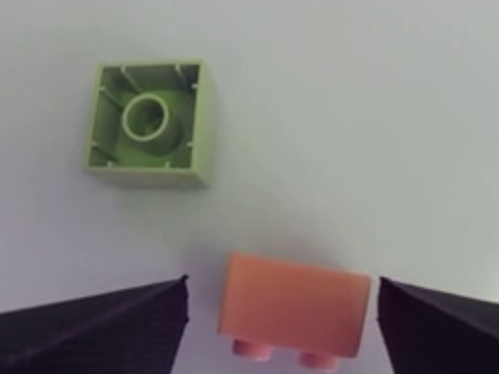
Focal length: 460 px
distance camera to the orange brick = 10.4 centimeters
max dimension of the orange brick = 3.4 centimeters
